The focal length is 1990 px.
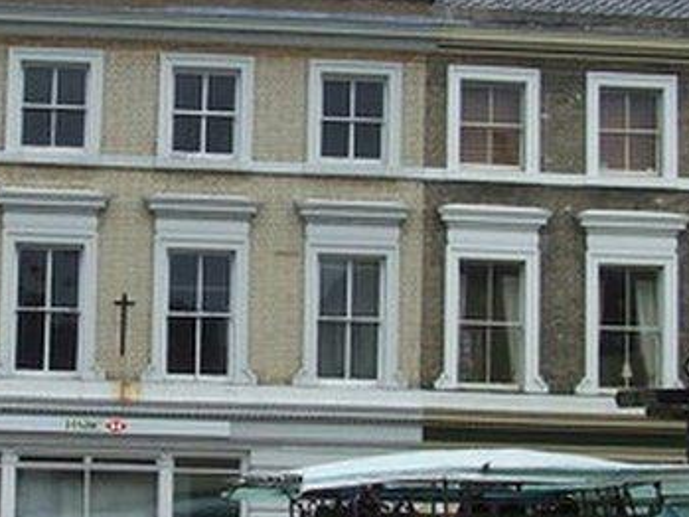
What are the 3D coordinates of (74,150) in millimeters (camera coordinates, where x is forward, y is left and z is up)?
(30141, 4121, 1646)

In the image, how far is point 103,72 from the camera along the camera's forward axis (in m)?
30.4

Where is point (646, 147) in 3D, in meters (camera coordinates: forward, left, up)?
(31.68, -4.71, 1.74)

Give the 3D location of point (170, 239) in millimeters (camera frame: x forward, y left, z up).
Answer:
(30120, 2640, 288)

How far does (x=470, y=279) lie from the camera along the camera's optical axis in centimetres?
3101

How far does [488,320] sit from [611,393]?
2197mm

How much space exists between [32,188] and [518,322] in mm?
7759

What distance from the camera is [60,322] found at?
29949 millimetres

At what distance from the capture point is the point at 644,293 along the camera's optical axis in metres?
31.5

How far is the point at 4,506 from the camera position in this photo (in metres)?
29.6

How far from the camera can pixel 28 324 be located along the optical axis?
29.9 meters

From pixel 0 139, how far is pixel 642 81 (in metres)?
10.0

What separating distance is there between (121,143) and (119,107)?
563 mm

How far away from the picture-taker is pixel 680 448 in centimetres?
3118

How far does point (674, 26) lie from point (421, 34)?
13.1ft

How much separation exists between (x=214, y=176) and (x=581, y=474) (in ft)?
45.1

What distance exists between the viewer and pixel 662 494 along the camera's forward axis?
65.9 feet

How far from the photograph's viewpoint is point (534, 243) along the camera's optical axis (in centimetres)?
3095
